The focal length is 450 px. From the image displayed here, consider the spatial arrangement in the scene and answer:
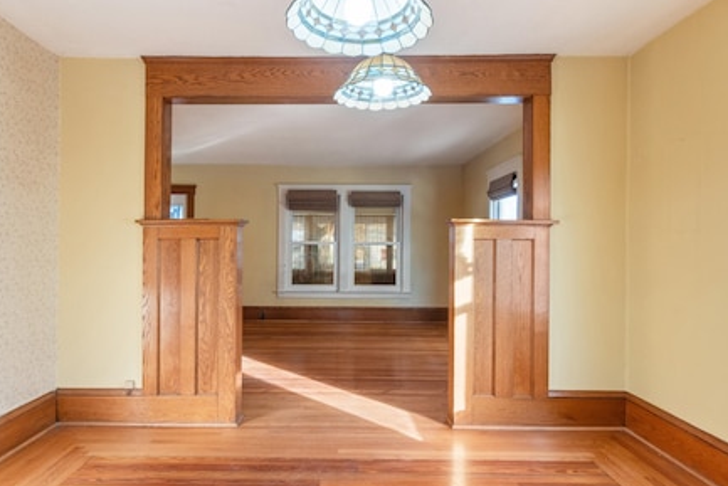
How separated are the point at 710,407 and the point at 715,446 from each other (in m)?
0.17

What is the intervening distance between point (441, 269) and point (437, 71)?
4233 millimetres

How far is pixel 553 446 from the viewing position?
2510mm

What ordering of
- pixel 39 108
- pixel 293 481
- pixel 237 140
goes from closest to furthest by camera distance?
pixel 293 481
pixel 39 108
pixel 237 140

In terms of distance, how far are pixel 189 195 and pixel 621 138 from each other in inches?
214

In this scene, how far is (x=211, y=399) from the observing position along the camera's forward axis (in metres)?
2.65

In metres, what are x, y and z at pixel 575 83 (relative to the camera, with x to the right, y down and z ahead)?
(1.26, -0.96, 2.81)

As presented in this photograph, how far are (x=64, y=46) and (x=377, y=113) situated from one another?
2402 millimetres

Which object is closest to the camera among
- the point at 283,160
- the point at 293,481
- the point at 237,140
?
the point at 293,481

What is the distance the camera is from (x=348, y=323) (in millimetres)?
6317

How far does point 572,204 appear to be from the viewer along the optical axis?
2.82 meters

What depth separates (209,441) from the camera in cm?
244

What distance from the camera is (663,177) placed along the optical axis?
251cm

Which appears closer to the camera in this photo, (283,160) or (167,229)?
(167,229)

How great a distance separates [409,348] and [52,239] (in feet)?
11.4

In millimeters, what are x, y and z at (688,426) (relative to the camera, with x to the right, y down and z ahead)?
(1593, 908, 2310)

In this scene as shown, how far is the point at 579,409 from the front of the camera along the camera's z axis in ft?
9.08

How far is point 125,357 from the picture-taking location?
105 inches

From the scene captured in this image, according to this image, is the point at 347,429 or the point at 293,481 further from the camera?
the point at 347,429

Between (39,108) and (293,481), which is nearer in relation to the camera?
(293,481)

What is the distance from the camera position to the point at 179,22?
7.49 ft

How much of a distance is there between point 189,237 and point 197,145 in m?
2.79

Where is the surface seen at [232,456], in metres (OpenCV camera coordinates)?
(-0.69, 1.11, 2.27)
